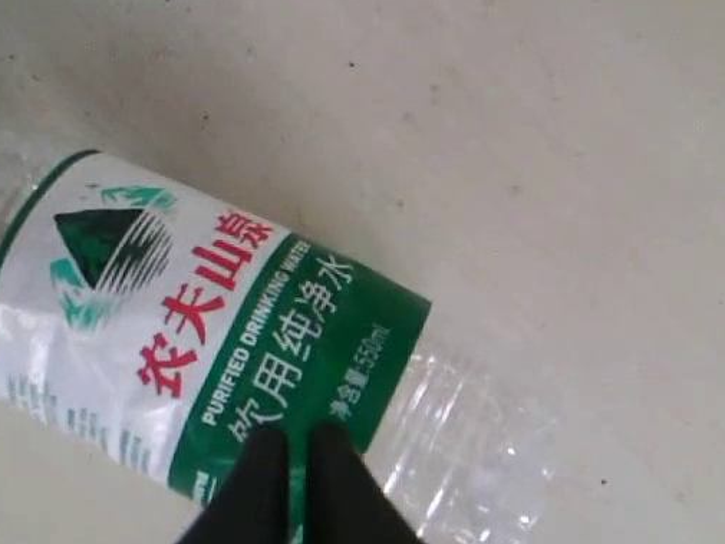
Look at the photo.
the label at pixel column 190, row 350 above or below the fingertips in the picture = above
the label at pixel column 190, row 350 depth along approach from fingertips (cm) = 4.7
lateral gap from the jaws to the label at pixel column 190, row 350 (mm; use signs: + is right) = -24
